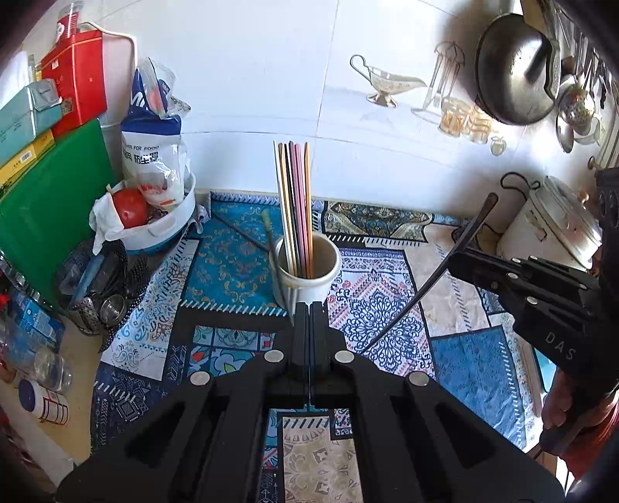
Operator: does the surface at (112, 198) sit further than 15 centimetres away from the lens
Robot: yes
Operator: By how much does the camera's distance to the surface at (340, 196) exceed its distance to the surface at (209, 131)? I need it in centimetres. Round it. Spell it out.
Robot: eleven centimetres
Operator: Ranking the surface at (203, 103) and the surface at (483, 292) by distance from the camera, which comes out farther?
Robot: the surface at (483, 292)
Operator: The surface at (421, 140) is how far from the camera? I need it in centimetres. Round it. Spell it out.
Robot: thirty-eight centimetres
